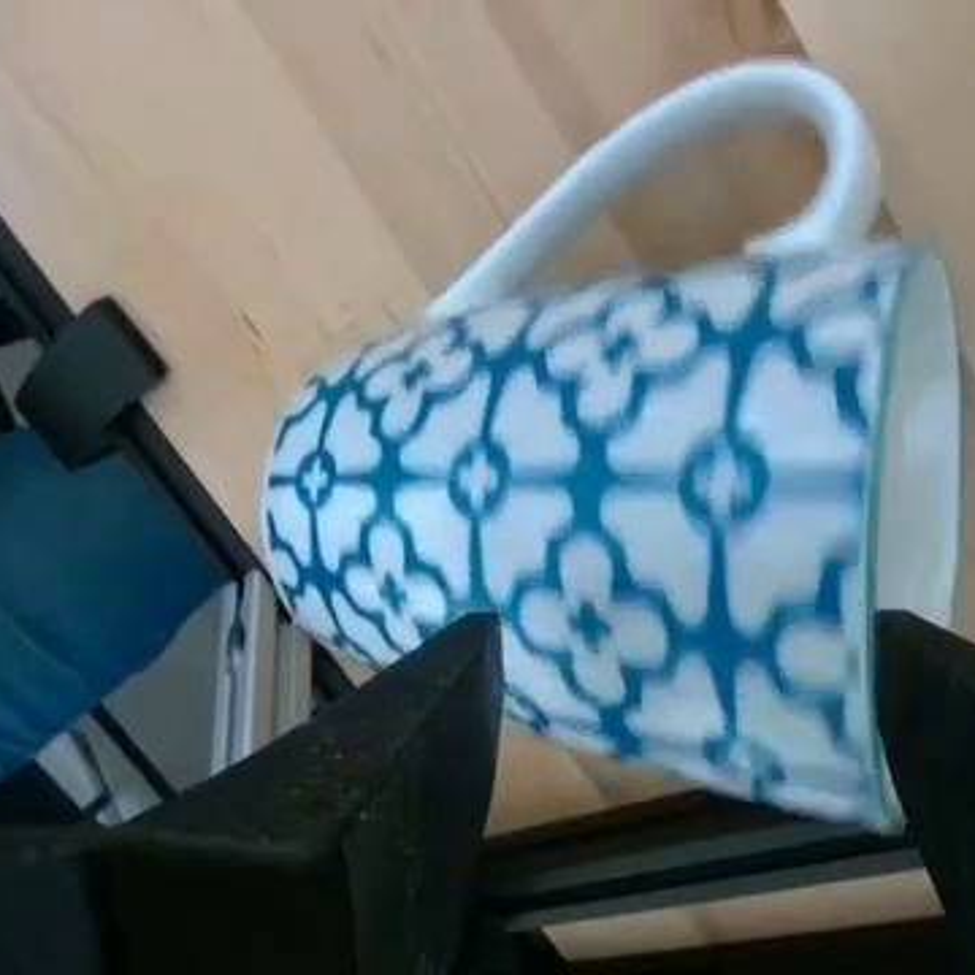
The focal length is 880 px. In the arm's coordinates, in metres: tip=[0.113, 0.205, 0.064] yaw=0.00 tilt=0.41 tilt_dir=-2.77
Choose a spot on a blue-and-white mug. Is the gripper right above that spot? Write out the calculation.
Blue-and-white mug: at (635, 461)
Spot straight below the gripper: (697, 642)
Offset right in the image ≈ -0.011 m
Offset up in the image ≈ 0.020 m
Image right, in the arm's axes = (cos(yaw), sin(yaw)) = (cos(0.00), sin(0.00)) = (1.000, 0.000)
Image up, in the arm's axes = (-sin(yaw), cos(yaw)) = (0.000, 1.000)
Move = offset right × image right + offset up × image up = -0.011 × (1.000, 0.000) + 0.020 × (0.000, 1.000) = (-0.011, 0.020) m
New position = tip + move = (0.113, 0.205) + (-0.011, 0.020) = (0.102, 0.225) m
Distance to move = √((-0.011)² + 0.020²) = 0.023 m
Lined up (within 0.02 m)? 0.023 ≥ 0.02, so no
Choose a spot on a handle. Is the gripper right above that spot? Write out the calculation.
Handle: at (762, 90)
Spot straight below the gripper: (697, 642)
Offset right in the image ≈ -0.013 m (measured in the arm's xy plane; from this camera angle, the point appears right of the landing spot)
Offset up in the image ≈ 0.058 m
Image right, in the arm's axes = (cos(yaw), sin(yaw)) = (cos(0.00), sin(0.00)) = (1.000, 0.000)
Image up, in the arm's axes = (-sin(yaw), cos(yaw)) = (0.000, 1.000)
Move = offset right × image right + offset up × image up = -0.013 × (1.000, 0.000) + 0.058 × (0.000, 1.000) = (-0.013, 0.058) m
New position = tip + move = (0.113, 0.205) + (-0.013, 0.058) = (0.100, 0.263) m
Distance to move = √((-0.013)² + 0.058²) = 0.059 m
Lined up (within 0.02 m)? 0.059 ≥ 0.02, so no
